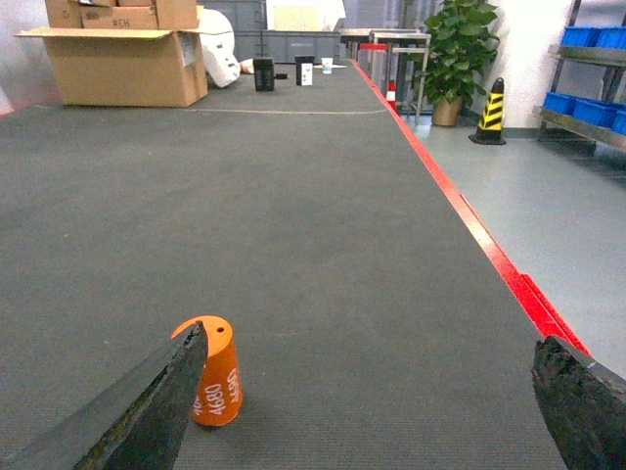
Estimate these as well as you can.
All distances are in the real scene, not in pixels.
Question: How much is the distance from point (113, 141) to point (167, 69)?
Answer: 46.3 centimetres

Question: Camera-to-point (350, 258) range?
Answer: 53.5 centimetres

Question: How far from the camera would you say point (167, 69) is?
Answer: 134.1 centimetres

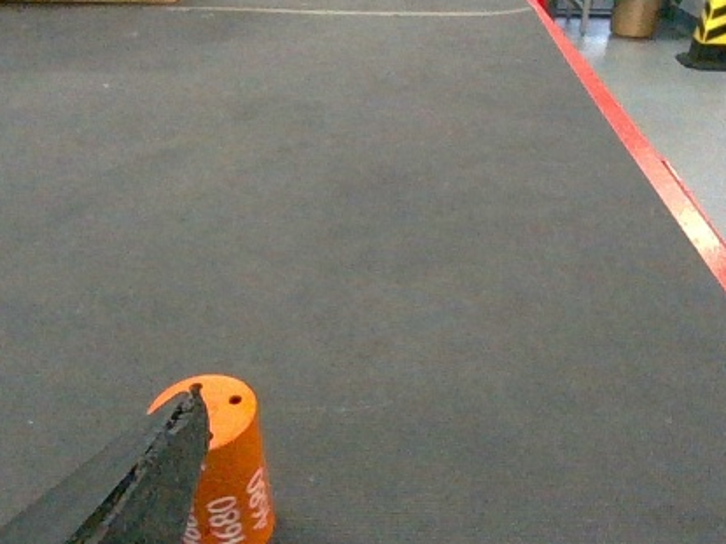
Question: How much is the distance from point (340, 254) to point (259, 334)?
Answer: 11.6 centimetres

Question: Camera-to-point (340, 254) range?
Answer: 55.9 centimetres

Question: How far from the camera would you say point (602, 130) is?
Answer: 80.0 centimetres

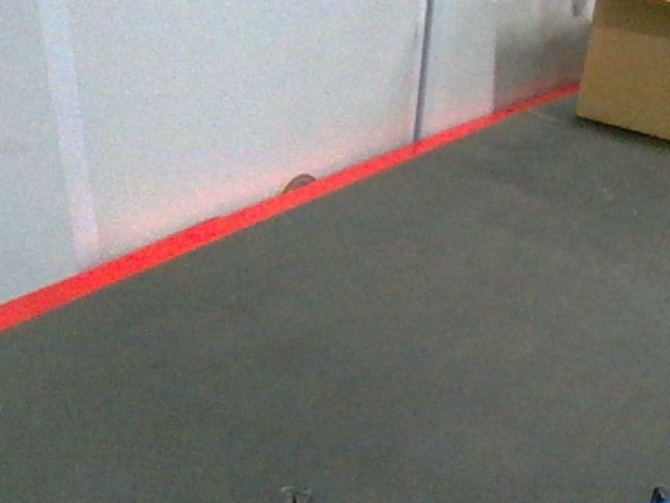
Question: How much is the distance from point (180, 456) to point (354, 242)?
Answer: 38.0 centimetres

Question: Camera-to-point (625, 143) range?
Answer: 124.8 centimetres

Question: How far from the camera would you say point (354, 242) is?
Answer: 82.0 centimetres

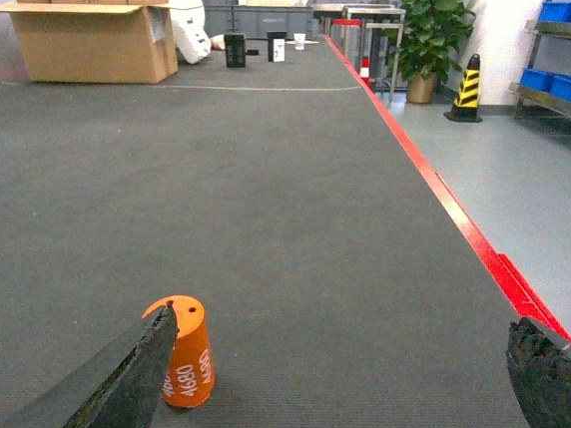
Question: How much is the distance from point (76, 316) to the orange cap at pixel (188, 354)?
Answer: 18.3 centimetres

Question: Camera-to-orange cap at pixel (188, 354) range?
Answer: 28.2 centimetres

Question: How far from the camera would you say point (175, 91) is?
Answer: 133.6 centimetres

